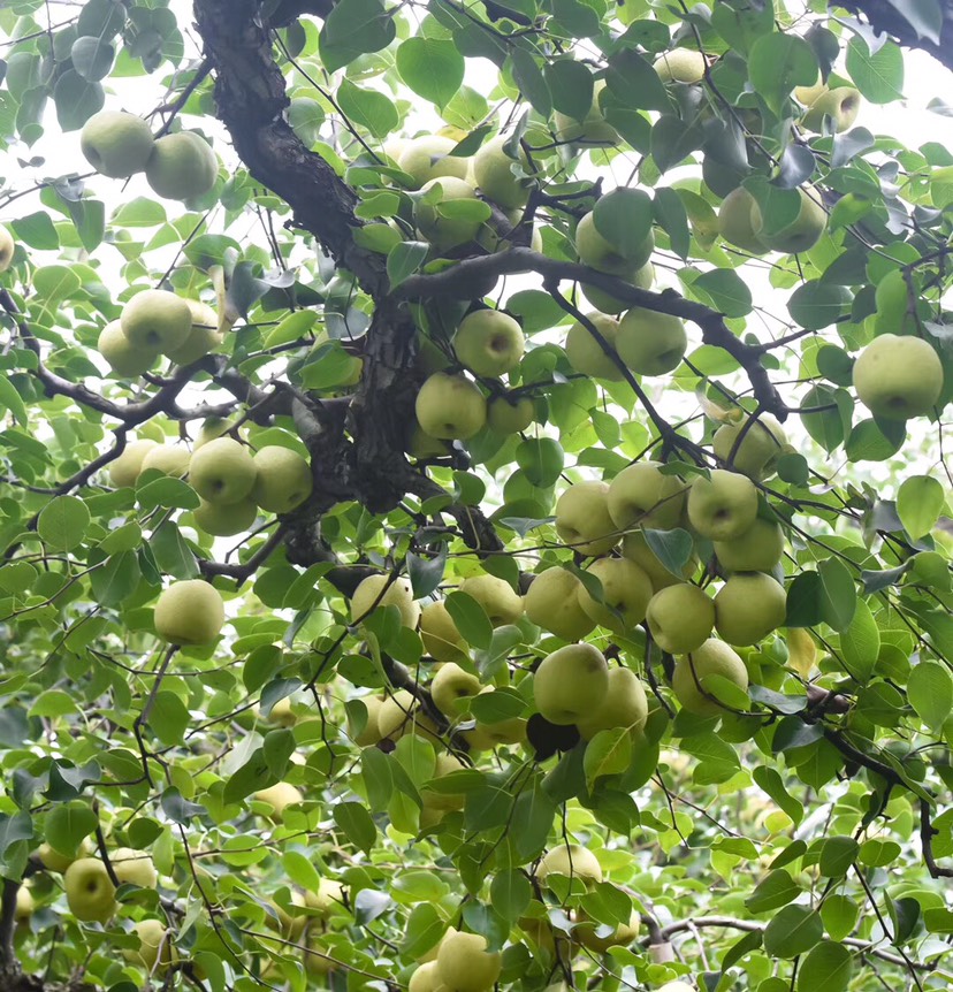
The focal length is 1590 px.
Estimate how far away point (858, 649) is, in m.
1.560
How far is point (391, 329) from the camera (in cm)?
166.6
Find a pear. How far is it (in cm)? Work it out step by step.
Location: (570, 684)
Edge pixels: (543, 716), (597, 649)
Apparent size = sqrt((597 - 543)**2 + (716 - 649)**2) = 86 px
True size ~ 8.5 cm
Depth = focal length * true size / apparent size = 1590 * 8.5 / 86 = 157.2 cm
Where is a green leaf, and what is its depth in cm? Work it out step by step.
Location: (861, 643)
Edge pixels: (860, 683), (862, 600)
Apparent size = sqrt((862 - 860)**2 + (683 - 600)**2) = 83 px
True size ~ 8.2 cm
Depth = focal length * true size / apparent size = 1590 * 8.2 / 83 = 157.1 cm
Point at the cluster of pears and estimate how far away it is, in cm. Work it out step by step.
Location: (225, 478)
Edge pixels: (114, 462), (310, 491)
Apparent size = sqrt((310 - 114)**2 + (491 - 462)**2) = 198 px
True size ~ 21.2 cm
Depth = focal length * true size / apparent size = 1590 * 21.2 / 198 = 170.2 cm
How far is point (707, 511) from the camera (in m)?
1.478
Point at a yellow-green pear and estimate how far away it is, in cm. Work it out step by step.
Location: (898, 376)
Edge pixels: (854, 366), (942, 388)
Apparent size = sqrt((942 - 854)**2 + (388 - 366)**2) = 91 px
True size ~ 8.0 cm
Depth = focal length * true size / apparent size = 1590 * 8.0 / 91 = 139.8 cm
